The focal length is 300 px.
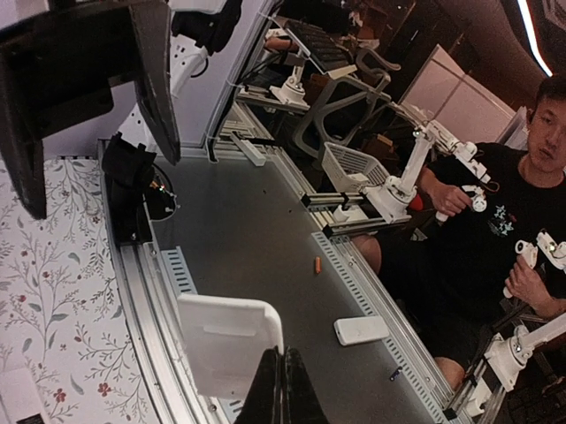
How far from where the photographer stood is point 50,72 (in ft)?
0.364

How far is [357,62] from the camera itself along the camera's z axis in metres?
1.604

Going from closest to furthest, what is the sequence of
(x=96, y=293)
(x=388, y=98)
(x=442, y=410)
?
(x=96, y=293) < (x=442, y=410) < (x=388, y=98)

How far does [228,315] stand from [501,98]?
15.999 ft

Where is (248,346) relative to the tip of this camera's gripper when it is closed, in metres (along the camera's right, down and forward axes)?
(-0.011, -0.006, 0.001)

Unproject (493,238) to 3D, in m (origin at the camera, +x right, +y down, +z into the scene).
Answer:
(0.634, 0.094, 0.744)

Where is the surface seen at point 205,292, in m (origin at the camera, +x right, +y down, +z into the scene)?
(-0.127, 0.145, 0.489)

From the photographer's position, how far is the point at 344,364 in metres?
0.499

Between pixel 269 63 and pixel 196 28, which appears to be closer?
pixel 196 28

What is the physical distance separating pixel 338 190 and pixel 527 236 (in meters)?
0.733

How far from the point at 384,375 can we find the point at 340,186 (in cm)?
79.0

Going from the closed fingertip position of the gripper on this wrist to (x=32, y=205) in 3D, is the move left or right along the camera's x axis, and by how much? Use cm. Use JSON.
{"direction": "left", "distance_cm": 9.5}

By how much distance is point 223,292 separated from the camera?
50.5 centimetres

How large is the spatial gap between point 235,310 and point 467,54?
4888mm

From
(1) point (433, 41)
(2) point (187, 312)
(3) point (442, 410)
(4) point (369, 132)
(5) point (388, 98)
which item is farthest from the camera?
(1) point (433, 41)

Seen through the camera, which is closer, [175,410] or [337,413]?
[175,410]

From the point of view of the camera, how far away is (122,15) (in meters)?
0.114

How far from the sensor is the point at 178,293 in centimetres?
46.2

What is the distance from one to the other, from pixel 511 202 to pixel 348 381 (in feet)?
2.218

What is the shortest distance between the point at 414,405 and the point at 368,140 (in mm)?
2667

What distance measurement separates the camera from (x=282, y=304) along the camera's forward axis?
0.544 m

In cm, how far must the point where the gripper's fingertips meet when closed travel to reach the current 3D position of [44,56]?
17.0

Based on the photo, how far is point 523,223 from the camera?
2.191ft

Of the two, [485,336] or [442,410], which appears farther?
[485,336]

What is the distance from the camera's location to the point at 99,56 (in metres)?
0.125

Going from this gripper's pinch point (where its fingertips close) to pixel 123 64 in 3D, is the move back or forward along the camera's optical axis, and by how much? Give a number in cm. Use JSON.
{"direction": "forward", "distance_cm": 4.7}

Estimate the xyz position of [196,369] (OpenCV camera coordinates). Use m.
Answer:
(-0.031, 0.060, 0.098)
